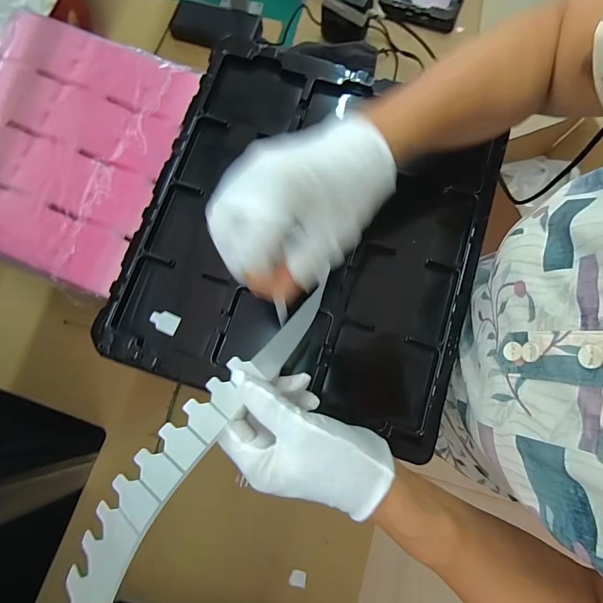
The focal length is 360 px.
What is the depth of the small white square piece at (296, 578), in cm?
47.5
